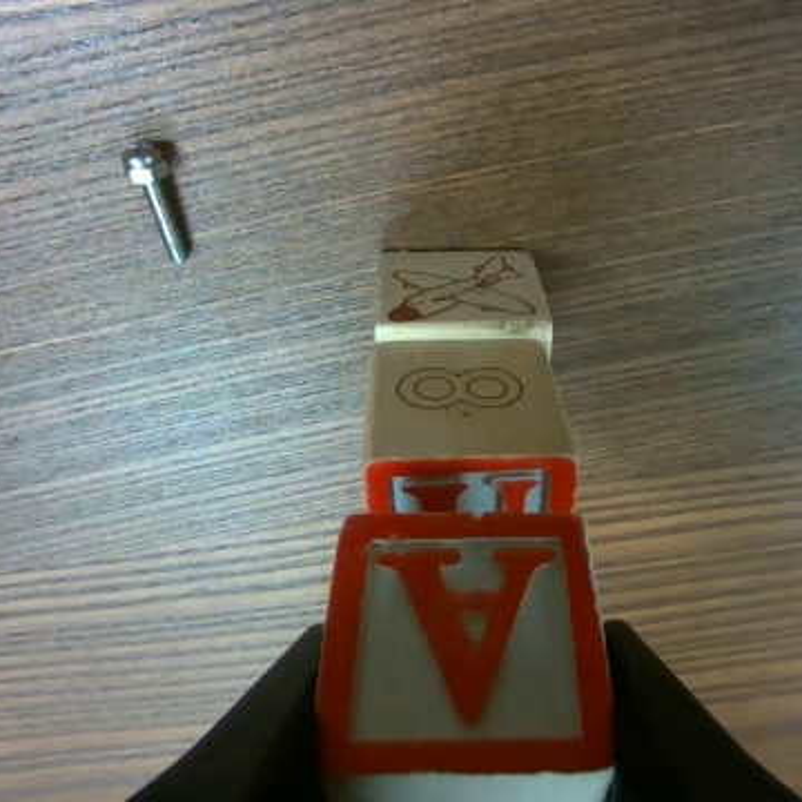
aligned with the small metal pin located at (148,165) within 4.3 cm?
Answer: No
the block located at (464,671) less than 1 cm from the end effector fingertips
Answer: No
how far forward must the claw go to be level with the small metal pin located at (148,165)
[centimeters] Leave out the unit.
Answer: 6.0
